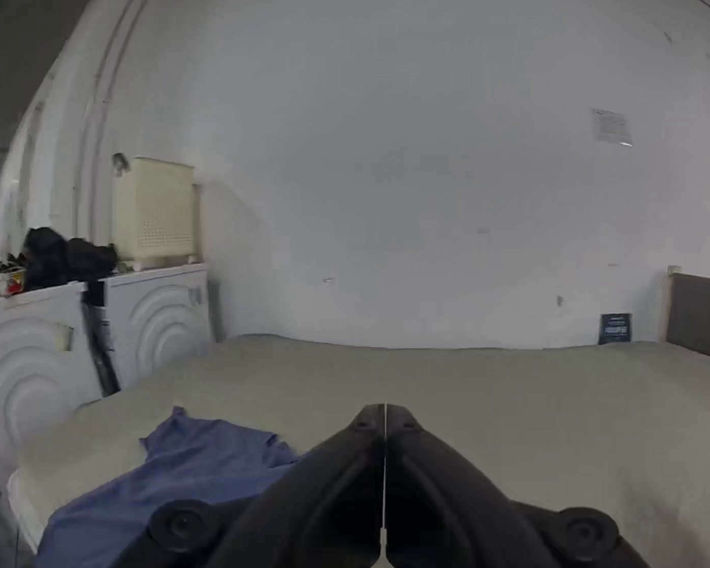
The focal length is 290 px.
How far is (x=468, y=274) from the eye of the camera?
3.545ft

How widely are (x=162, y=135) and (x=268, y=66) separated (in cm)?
81.6

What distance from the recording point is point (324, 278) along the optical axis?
124.2cm

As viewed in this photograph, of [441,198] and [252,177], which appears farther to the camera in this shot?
[252,177]

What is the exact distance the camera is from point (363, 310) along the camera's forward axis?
1212mm

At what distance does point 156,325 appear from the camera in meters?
0.969

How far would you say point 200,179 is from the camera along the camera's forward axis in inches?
53.81

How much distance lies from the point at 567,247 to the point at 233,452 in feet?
4.256

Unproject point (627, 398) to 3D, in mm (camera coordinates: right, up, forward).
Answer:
(706, -307, 487)

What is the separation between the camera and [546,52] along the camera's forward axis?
84.3 cm

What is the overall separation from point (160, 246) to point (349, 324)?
3.041 feet

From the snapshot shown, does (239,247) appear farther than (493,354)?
Yes

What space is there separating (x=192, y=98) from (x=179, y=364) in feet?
4.829

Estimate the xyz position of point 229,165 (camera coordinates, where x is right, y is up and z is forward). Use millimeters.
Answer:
(-640, 591, 1307)

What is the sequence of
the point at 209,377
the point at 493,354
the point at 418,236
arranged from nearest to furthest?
the point at 209,377, the point at 493,354, the point at 418,236

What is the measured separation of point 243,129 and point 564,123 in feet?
4.908

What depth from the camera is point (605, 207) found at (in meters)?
0.885

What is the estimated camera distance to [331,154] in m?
1.164

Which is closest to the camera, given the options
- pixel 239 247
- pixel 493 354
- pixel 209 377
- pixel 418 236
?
pixel 209 377

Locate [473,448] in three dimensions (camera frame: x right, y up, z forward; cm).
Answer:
(22.3, -32.3, 47.3)

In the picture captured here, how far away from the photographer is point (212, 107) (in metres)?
1.296

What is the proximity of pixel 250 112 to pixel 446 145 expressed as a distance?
965mm

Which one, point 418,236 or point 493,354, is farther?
point 418,236
